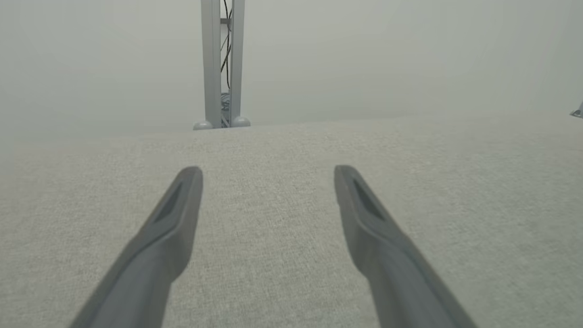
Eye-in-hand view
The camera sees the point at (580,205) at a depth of 29 centimetres.
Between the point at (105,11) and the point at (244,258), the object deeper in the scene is the point at (105,11).
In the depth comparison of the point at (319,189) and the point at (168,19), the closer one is the point at (319,189).
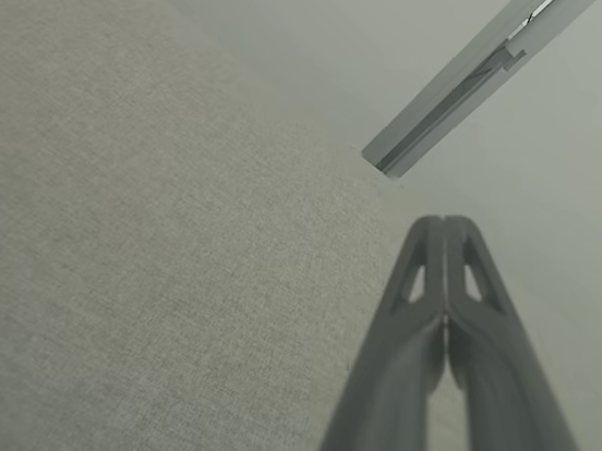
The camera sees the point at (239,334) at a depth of 25 centimetres.
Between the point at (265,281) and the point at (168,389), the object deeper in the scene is the point at (265,281).
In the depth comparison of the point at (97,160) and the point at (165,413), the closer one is the point at (165,413).
